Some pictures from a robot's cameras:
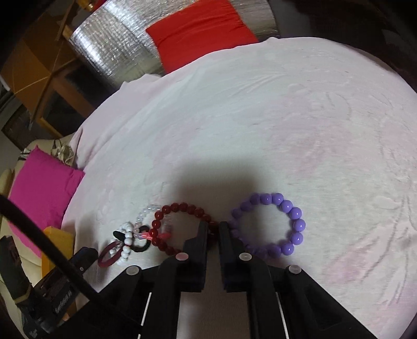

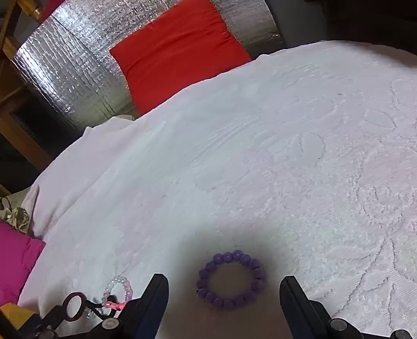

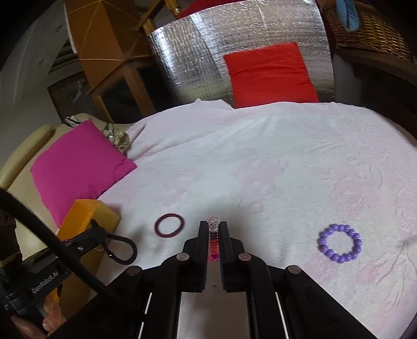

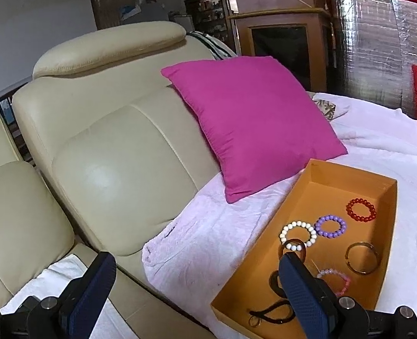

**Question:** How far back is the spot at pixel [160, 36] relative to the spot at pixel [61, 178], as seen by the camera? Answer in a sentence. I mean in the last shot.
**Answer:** The spot at pixel [160, 36] sits 221 mm further back.

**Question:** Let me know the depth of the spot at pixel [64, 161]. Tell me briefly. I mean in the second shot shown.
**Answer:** 609 mm or so.

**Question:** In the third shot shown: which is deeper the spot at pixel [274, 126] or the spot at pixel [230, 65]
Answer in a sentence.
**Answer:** The spot at pixel [230, 65] is further away.

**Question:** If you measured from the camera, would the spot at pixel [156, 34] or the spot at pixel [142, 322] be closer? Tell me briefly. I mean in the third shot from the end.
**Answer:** the spot at pixel [142, 322]

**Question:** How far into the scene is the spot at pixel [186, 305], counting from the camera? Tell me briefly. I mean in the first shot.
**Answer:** Around 110 mm.

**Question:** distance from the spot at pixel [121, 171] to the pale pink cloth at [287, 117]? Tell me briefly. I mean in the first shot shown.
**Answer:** Estimated: 273 mm.

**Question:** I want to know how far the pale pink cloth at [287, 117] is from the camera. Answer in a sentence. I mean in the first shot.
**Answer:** The camera is 155 mm from the pale pink cloth at [287, 117].

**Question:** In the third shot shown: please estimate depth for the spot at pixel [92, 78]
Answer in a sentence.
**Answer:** The spot at pixel [92, 78] sits about 661 mm away.

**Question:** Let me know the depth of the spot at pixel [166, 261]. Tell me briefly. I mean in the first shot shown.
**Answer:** 72 mm.

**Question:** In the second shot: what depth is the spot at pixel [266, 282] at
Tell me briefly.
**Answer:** Estimated at 162 mm.

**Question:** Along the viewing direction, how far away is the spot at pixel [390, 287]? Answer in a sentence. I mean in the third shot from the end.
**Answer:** It's 110 mm away.

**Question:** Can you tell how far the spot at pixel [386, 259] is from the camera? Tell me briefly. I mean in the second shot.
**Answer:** Roughly 126 mm from the viewpoint.

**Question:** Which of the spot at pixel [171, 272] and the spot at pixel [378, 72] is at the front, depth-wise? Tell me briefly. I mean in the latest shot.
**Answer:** The spot at pixel [171, 272], I think.

